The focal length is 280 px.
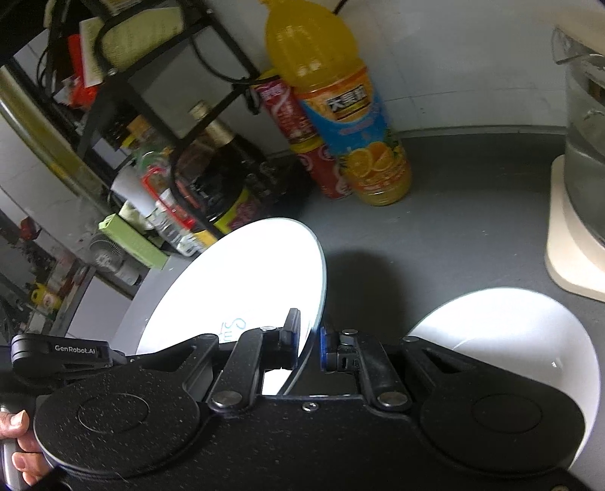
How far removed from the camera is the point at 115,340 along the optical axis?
0.52m

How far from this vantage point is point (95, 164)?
0.89 m

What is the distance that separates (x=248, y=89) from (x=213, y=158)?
99mm

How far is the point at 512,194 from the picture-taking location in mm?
248

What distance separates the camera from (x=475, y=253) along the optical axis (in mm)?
241

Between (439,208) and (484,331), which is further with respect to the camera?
(439,208)

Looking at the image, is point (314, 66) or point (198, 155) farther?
point (198, 155)

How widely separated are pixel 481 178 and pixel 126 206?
68.7cm

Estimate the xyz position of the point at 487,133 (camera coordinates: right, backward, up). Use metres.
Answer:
(0.204, -0.256, 0.134)

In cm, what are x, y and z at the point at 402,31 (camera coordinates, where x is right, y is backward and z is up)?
(9.5, -21.3, 22.7)

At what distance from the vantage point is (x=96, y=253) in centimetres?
115.8

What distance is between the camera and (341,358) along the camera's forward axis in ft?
0.31

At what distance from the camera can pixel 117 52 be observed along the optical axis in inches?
6.94

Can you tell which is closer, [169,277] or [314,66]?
[314,66]

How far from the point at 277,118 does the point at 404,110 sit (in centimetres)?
15.8

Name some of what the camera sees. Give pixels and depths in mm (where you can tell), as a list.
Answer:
- orange juice bottle [340, 110]: 241 mm
- cream-based appliance [575, 242]
- plain white bowl [514, 332]: 166 mm

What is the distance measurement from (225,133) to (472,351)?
1.221 feet

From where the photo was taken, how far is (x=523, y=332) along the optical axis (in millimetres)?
161
